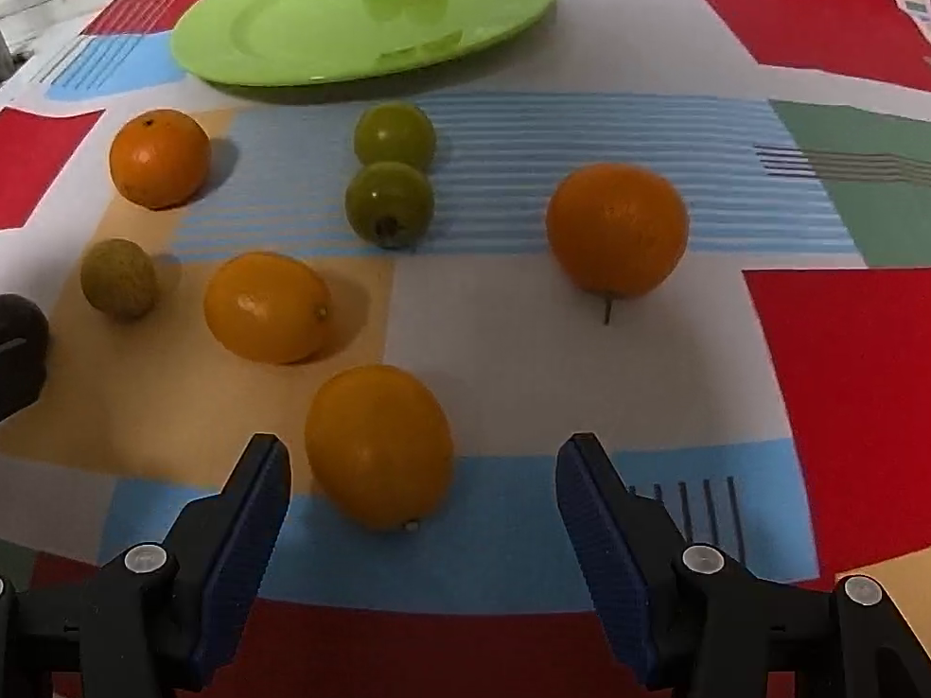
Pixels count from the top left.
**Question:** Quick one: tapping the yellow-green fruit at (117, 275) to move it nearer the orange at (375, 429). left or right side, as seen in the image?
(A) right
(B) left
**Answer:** B

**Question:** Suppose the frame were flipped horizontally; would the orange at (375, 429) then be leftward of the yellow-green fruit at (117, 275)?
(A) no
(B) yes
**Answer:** B

